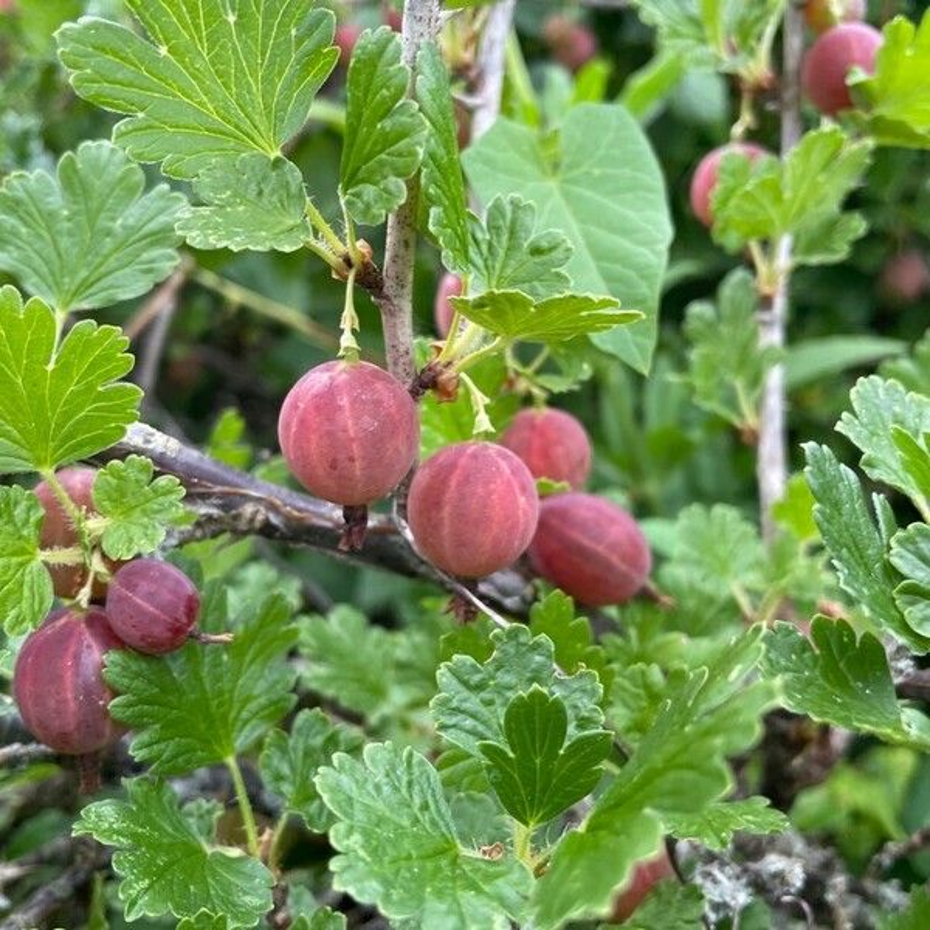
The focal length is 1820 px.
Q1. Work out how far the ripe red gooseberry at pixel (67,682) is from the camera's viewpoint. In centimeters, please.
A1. About 23.8 cm.

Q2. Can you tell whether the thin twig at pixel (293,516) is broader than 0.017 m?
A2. No.

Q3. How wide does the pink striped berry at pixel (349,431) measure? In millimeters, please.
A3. About 18 mm.

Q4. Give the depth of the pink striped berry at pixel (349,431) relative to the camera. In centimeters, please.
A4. About 22.6 cm.

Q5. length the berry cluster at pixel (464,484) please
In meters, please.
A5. About 0.053 m.

